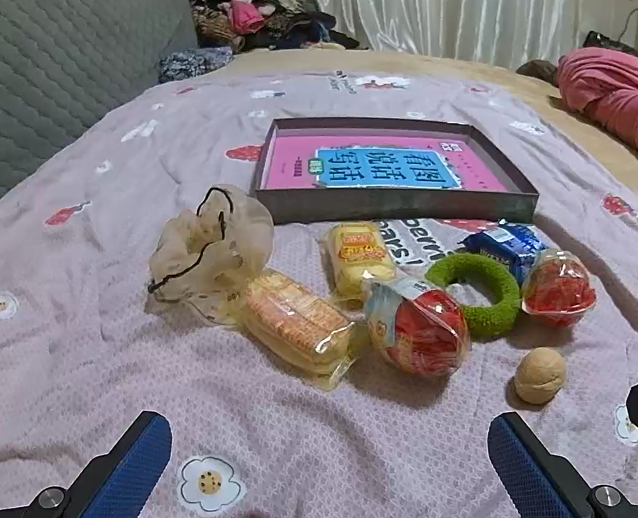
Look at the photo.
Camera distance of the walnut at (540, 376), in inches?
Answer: 7.0 in from the camera.
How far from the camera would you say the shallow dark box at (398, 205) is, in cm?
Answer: 37.4 cm from the camera.
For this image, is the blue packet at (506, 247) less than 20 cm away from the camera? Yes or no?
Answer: no
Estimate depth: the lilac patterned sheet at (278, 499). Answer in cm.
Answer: Looks like 15.3 cm.
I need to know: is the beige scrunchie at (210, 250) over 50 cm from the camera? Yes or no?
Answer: no
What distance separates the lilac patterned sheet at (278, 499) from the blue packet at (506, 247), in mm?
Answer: Best guess: 253 mm.
